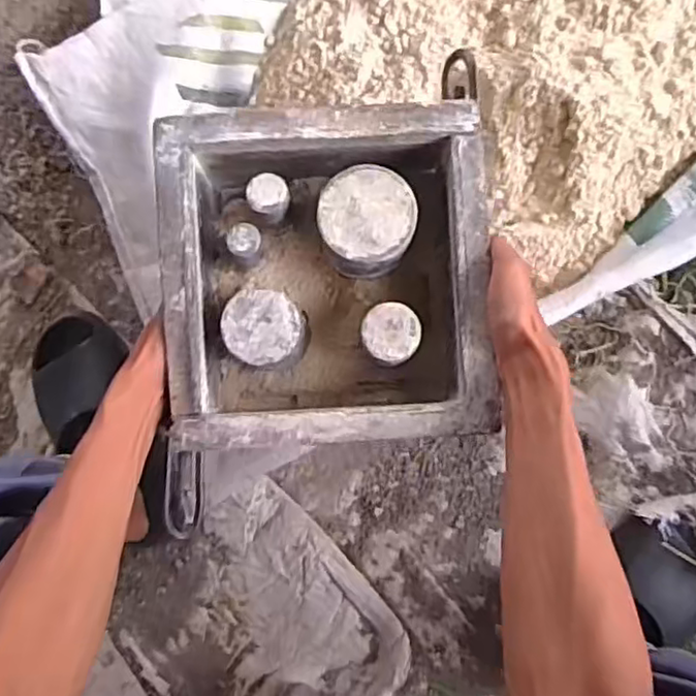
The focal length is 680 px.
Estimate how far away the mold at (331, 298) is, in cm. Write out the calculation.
Edge pixels: (178, 116), (178, 538)
Actual size ~ 33.7 cm
Size in the image = 538 - 116 = 422 px
Distance = focal length * actual size / size in the image = 680 * 33.7 / 422 = 54.3 cm
